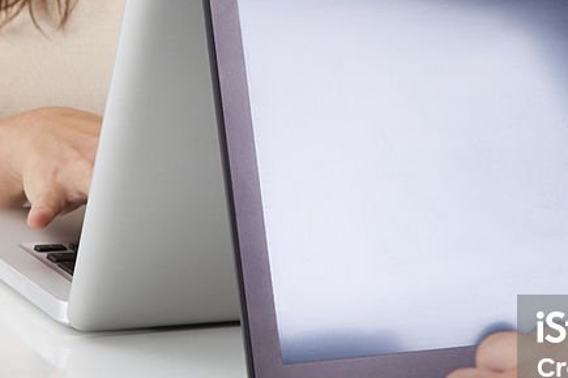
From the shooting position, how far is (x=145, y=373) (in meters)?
0.77

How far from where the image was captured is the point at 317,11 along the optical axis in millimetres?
698

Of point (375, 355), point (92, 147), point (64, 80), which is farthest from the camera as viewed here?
point (64, 80)

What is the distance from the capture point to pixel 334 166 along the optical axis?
68 centimetres

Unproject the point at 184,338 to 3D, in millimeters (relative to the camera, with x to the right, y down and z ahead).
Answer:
(-55, 84, 834)

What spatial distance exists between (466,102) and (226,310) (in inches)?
8.6

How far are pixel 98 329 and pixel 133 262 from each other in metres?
0.06

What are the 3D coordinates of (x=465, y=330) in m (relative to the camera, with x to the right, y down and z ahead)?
(0.09, 0.07, 0.69)

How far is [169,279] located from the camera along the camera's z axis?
0.82 metres

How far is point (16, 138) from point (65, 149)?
0.09 m

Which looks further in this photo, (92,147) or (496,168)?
(92,147)

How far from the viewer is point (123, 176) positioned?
77cm

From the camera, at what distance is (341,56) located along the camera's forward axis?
70 centimetres

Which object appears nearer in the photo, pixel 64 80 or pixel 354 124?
pixel 354 124

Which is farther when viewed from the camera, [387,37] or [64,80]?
[64,80]

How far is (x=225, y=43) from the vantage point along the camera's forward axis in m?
0.68

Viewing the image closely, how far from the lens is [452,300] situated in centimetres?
69

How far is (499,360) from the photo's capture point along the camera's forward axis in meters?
0.60

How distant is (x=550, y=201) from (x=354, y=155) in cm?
10

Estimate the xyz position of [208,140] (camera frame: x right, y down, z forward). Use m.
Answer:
(-0.04, -0.03, 0.78)

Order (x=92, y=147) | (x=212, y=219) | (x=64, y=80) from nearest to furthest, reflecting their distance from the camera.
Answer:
(x=212, y=219)
(x=92, y=147)
(x=64, y=80)

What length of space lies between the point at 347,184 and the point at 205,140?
0.12 meters

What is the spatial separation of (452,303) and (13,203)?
51cm
